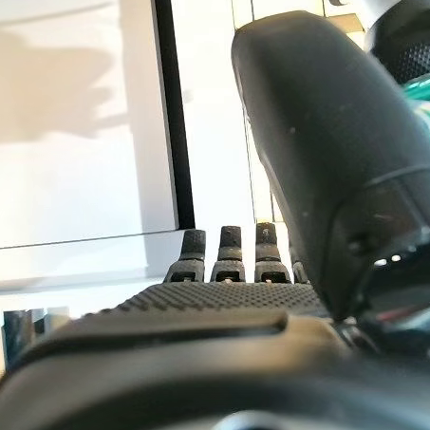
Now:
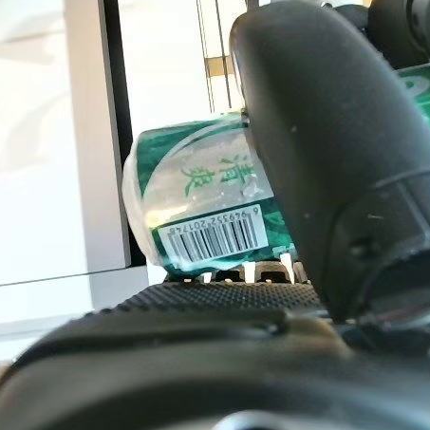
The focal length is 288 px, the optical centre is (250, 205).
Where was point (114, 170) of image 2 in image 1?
[165, 139]
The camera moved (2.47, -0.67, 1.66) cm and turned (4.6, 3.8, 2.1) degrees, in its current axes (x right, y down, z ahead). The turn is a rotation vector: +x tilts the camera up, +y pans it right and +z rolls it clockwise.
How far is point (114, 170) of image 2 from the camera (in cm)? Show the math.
Same point in image 1: (165, 139)
Lens distortion: small
Without the rotation = (165, 139) rotated by (-4.6, -3.8, -2.1) degrees = (143, 165)
Shift in x = 143 - 114 = 29 px
Pixels from centre = 143 - 250 = -107 px
Depth = (focal length · move right - pixels from centre · move ahead) / shift = (288 · 2.47 - (-107) · 1.66) / 29 = (711.36 - (-177.62)) / 29 = 888.98 / 29 = 30.7 cm
